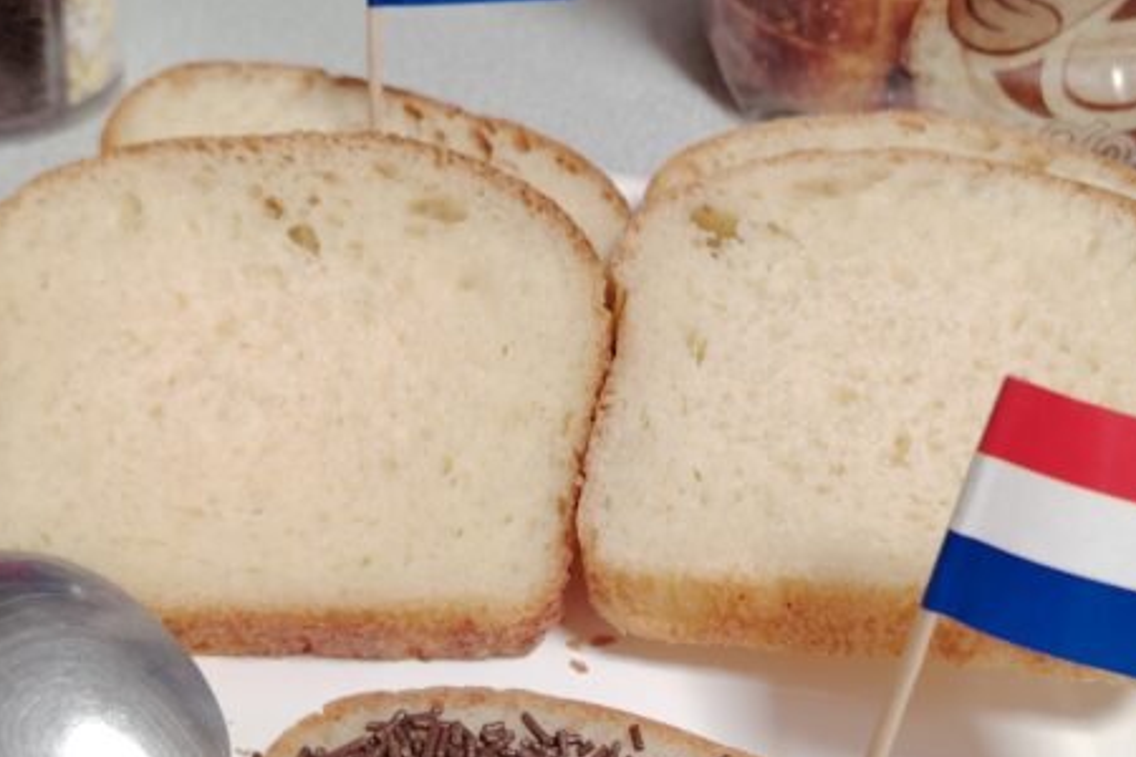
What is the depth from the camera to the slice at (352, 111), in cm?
27.6
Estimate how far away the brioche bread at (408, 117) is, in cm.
27.6
